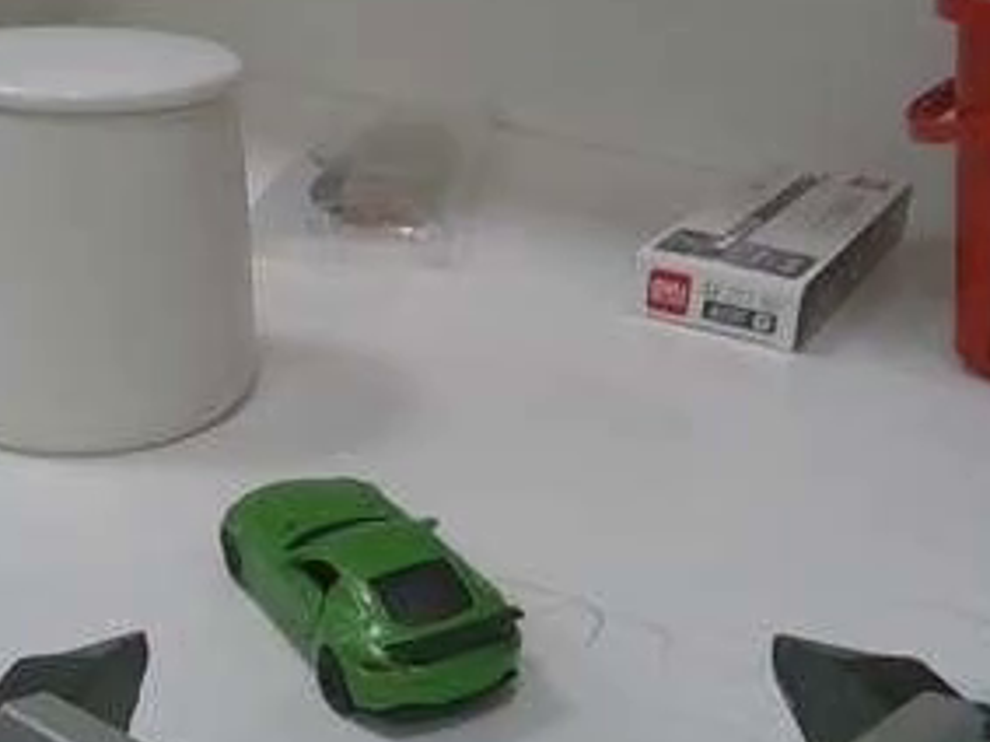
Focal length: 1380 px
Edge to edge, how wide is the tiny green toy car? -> 1.4 inches
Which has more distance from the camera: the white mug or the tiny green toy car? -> the white mug
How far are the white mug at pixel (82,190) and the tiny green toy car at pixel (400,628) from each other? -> 5.6 inches
